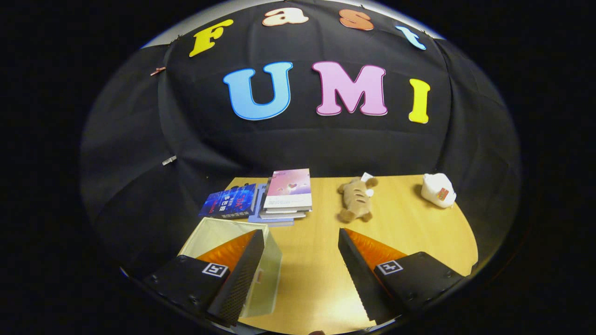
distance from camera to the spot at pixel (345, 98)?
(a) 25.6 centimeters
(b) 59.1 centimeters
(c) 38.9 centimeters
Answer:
b
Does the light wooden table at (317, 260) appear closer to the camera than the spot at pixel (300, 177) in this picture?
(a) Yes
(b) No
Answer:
a
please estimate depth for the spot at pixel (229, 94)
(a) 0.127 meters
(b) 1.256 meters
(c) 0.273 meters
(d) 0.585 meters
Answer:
d
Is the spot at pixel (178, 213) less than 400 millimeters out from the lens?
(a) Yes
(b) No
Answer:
b
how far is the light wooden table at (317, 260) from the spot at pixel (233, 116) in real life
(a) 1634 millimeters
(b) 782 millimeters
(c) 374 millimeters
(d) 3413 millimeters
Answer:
b
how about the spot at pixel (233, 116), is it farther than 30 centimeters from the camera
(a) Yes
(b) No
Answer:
a
